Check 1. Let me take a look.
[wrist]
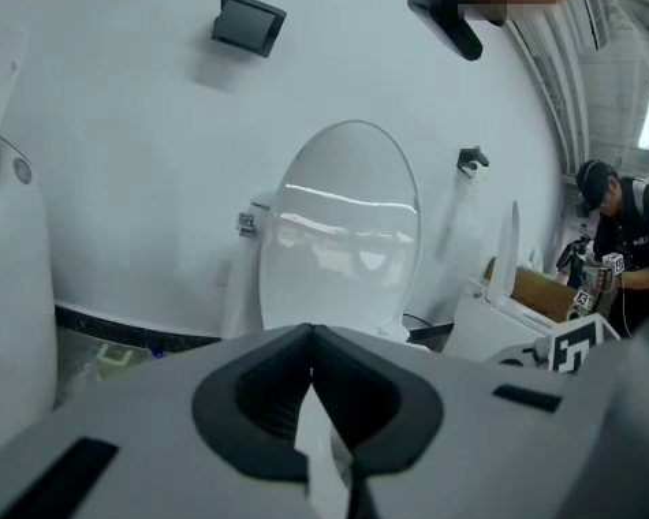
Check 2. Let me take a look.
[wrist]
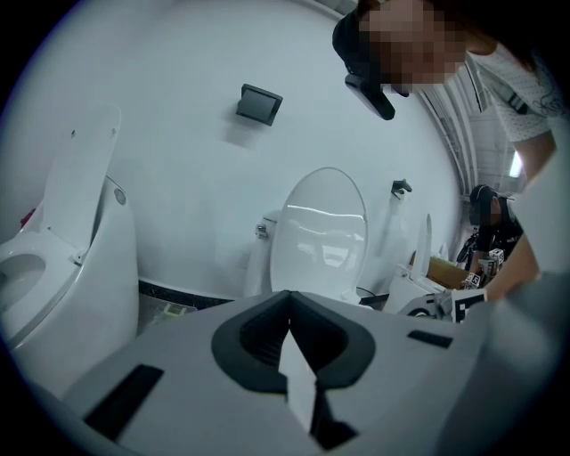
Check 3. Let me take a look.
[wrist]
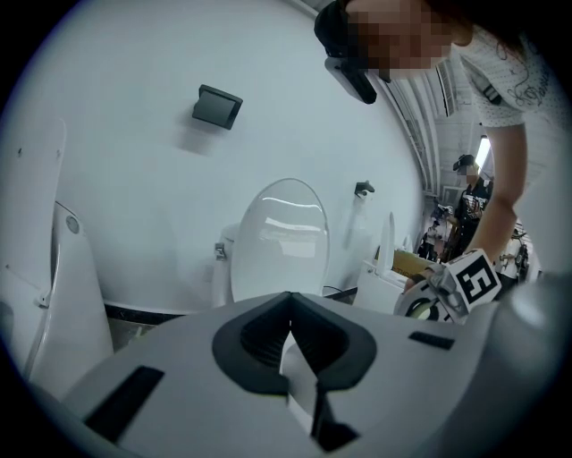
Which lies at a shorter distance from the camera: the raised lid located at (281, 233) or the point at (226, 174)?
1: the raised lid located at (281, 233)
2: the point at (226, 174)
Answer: 1: the raised lid located at (281, 233)
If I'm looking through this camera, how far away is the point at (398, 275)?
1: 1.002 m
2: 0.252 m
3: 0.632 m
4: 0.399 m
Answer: 1: 1.002 m
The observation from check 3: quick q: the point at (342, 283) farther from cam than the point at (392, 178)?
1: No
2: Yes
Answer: 1: No
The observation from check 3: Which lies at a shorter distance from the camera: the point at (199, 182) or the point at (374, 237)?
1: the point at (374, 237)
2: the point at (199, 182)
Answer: 2: the point at (199, 182)
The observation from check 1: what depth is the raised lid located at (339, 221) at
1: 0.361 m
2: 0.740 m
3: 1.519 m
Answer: 1: 0.361 m
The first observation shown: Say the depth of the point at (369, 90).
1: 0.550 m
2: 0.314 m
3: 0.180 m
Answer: 1: 0.550 m
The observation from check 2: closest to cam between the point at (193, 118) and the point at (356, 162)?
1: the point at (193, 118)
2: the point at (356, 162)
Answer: 1: the point at (193, 118)
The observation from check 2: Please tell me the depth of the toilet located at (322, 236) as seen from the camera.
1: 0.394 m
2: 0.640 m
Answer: 1: 0.394 m
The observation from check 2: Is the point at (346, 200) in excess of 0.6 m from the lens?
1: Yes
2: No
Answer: 2: No
